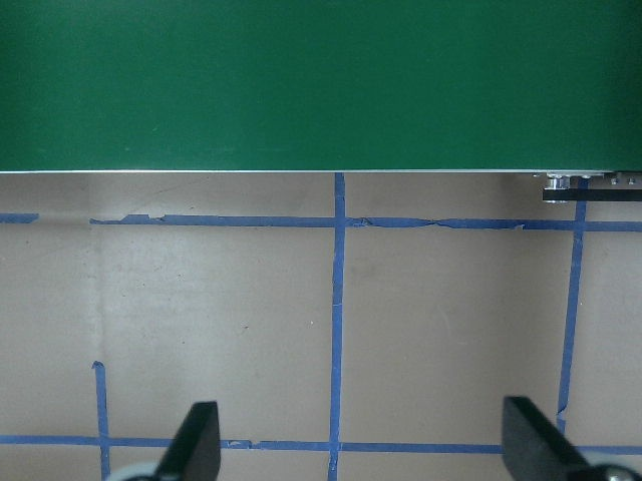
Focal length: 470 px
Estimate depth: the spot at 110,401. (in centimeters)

49.6 centimeters

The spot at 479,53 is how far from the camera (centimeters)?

37.6 centimeters

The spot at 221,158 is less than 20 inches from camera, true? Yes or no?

Yes

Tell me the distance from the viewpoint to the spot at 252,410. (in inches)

19.5 inches

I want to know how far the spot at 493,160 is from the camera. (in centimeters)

38.4 centimeters

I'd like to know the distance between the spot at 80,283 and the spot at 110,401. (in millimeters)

131 millimeters

